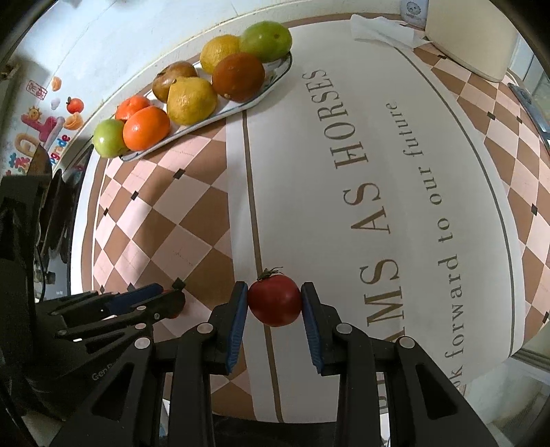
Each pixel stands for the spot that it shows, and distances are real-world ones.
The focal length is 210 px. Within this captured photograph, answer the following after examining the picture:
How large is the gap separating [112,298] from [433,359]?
0.251 metres

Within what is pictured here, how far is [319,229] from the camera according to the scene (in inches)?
6.13

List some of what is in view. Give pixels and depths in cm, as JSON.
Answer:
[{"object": "stemmed tomato", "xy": [274, 300], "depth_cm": 10.9}, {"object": "tablecloth", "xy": [344, 241], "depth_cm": 14.8}]

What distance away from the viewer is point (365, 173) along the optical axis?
153 mm

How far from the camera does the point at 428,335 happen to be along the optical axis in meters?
0.112

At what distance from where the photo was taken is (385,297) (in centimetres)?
13.0

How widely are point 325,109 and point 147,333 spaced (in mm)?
228

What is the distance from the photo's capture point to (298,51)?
0.212 m

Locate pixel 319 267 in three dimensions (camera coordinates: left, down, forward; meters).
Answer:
(-0.033, 0.025, 0.150)

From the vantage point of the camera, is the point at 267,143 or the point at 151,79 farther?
the point at 151,79

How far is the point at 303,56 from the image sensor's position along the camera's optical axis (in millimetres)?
206

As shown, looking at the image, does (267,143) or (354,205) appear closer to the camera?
(354,205)

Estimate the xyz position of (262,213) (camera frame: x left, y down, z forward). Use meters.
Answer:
(0.009, -0.017, 0.172)

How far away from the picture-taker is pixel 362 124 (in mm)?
163

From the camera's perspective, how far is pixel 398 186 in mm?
143

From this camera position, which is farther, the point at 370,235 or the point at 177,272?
the point at 177,272

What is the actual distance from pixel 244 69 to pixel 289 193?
0.128 m

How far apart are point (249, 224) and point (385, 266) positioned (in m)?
0.111
